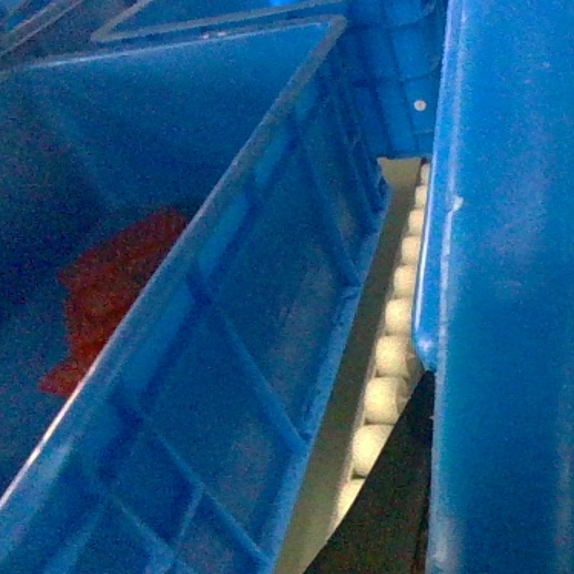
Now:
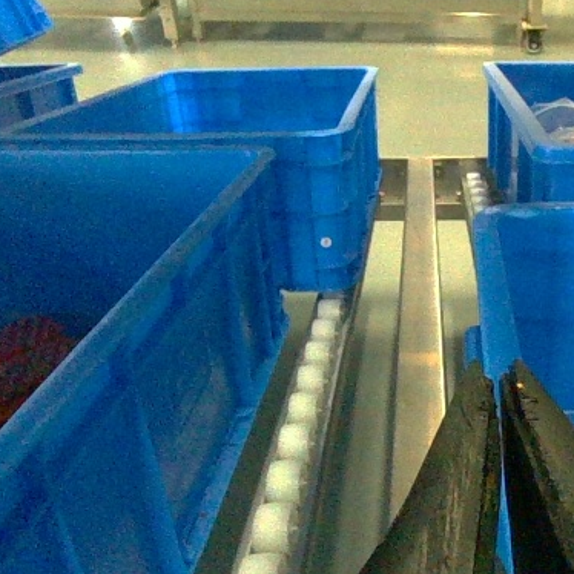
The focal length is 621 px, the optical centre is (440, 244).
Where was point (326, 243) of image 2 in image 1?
[419, 106]
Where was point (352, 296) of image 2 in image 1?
hidden
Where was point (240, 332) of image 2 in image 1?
[333, 219]
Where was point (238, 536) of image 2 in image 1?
[355, 404]
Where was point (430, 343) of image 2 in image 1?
hidden
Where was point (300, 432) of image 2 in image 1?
[405, 307]
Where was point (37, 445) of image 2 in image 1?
[123, 382]
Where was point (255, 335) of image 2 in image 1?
[352, 218]
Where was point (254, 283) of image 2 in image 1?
[343, 165]
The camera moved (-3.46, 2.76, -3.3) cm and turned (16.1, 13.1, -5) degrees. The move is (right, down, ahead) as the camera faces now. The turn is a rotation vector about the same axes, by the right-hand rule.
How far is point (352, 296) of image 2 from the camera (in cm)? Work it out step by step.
Match in image 1: hidden, so can't triangulate
Estimated depth: about 62.4 cm
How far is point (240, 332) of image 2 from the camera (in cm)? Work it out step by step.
Match in image 1: (333, 219)
Lens distortion: small
Without the rotation = (333, 219) rotated by (-16.1, -13.1, 5) degrees = (167, 385)
Disparity in x = 167 - 240 = -73 px
Pixels from centre = 167 - 440 = -273 px
Depth = (focal length * move right - pixels from centre * move ahead) / disparity = (621 * (-3.46) - (-273) * (-3.3)) / (-73) = (-2148.66 - 900.9) / (-73) = -3049.56 / (-73) = 41.8 cm
